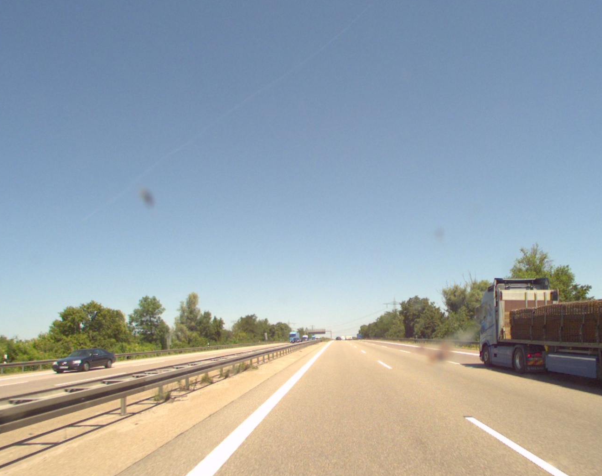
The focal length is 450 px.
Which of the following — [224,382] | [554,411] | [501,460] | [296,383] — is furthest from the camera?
[224,382]

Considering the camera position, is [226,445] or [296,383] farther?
[296,383]

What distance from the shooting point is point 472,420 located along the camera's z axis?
707cm

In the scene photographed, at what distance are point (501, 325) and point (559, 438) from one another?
13033 millimetres

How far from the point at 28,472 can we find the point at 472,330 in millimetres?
53318

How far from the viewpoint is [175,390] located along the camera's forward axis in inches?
501

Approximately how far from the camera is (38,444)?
6490mm

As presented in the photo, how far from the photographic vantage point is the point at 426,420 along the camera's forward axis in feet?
23.7

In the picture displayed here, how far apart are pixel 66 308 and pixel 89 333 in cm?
358

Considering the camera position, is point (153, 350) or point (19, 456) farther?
point (153, 350)

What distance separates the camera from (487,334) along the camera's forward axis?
1984 centimetres

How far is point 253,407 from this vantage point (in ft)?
29.5

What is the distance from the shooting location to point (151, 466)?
4.97 metres

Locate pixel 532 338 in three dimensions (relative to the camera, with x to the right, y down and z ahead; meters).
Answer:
(8.28, 3.49, 15.20)

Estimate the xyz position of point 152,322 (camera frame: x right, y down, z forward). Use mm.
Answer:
(-23444, 13441, 72065)

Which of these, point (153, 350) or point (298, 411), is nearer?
point (298, 411)

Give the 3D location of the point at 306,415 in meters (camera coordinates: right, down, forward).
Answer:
(0.09, 3.25, 7.98)

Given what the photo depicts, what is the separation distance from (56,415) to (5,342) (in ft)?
115

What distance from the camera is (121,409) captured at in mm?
8973

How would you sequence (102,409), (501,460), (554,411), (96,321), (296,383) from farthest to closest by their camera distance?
(96,321)
(296,383)
(102,409)
(554,411)
(501,460)

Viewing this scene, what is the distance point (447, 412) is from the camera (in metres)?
8.02

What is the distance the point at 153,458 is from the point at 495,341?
54.6ft

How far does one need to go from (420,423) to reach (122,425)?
512 centimetres
